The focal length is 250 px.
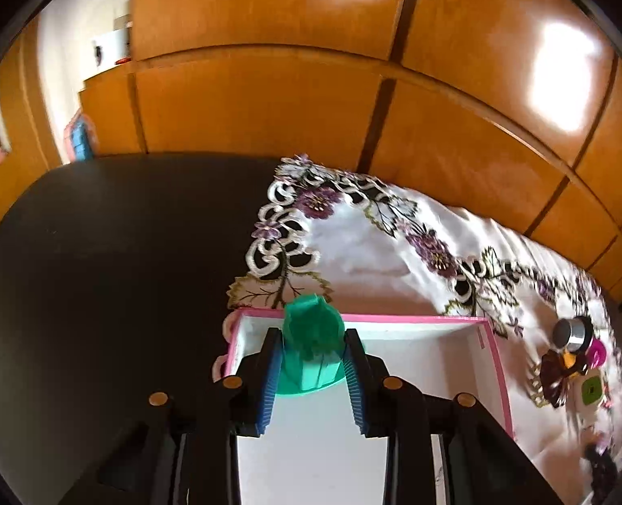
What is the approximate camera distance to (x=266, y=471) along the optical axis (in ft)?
0.332

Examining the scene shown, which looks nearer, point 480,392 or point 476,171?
point 480,392

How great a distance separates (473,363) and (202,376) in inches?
8.05

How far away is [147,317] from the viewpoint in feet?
0.526

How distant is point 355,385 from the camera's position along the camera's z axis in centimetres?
8.2

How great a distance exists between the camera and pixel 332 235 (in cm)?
23.5

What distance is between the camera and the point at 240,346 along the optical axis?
14.1 centimetres

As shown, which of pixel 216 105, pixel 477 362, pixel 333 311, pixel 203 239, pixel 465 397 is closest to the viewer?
pixel 465 397

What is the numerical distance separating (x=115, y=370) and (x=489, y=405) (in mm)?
284

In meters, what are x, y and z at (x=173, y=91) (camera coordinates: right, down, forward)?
(-0.205, -0.249, 0.273)

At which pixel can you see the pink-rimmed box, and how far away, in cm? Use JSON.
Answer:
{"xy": [492, 352], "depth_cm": 13.9}

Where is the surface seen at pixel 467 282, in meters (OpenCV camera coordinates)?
(0.164, 0.029, 0.221)

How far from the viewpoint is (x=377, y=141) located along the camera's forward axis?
31.9cm

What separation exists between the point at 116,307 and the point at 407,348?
0.787 ft

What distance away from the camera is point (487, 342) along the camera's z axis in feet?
0.480

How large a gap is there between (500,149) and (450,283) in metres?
0.254

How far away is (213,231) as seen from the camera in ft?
0.748

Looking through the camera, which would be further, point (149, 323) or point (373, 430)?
point (149, 323)
